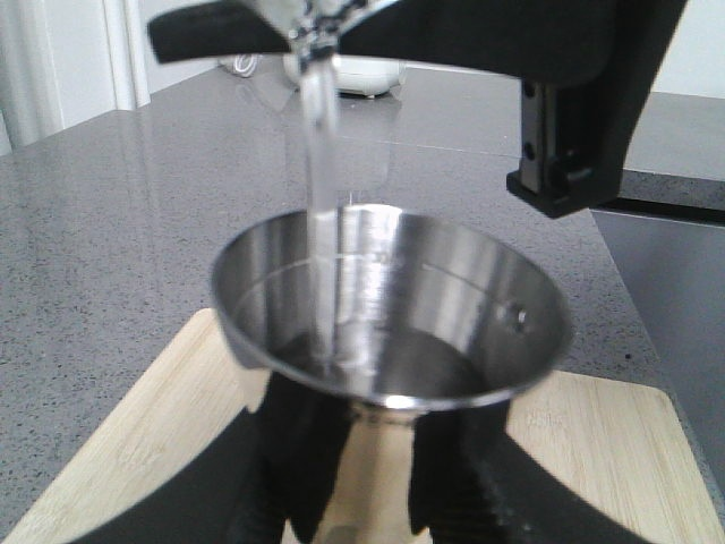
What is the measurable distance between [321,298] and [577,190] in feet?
0.223

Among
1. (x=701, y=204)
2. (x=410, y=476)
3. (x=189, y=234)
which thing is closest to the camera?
(x=410, y=476)

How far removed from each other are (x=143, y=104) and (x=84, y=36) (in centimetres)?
13.4

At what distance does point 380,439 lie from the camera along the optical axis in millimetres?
58

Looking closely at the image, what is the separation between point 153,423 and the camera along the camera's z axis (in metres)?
0.264

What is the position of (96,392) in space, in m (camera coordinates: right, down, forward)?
(-0.144, 0.077, 0.305)

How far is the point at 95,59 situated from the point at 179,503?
0.804 meters

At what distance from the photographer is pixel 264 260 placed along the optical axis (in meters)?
0.087

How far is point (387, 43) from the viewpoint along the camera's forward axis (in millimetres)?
90

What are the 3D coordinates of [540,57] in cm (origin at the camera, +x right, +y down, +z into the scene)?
(3.0, -3.2, 9.3)

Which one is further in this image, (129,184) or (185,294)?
(129,184)

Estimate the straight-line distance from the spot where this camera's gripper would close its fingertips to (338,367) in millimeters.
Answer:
21

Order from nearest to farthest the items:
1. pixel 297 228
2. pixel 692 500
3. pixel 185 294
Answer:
pixel 297 228 < pixel 692 500 < pixel 185 294

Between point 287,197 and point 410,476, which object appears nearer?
point 410,476

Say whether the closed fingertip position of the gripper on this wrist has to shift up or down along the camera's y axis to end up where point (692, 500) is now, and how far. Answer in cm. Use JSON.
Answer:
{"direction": "down", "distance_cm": 7.7}

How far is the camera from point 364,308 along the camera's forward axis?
10.0cm

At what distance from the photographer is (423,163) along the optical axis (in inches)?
27.06

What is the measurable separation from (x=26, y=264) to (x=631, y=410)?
41.5 centimetres

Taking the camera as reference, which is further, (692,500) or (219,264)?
(692,500)

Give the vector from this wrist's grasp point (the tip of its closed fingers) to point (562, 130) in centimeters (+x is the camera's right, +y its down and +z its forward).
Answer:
(4.3, -5.9, 0.4)

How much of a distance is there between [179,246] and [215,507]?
41.5 cm

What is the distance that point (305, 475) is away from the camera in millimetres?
67

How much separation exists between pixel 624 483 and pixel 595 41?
226mm

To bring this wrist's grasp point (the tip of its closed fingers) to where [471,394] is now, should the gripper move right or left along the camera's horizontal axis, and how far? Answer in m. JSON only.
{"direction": "right", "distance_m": 0.018}

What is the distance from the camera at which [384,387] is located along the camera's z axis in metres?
0.098

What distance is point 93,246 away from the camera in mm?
448

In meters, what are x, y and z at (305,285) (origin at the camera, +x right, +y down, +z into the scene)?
(-0.010, 0.006, 0.095)
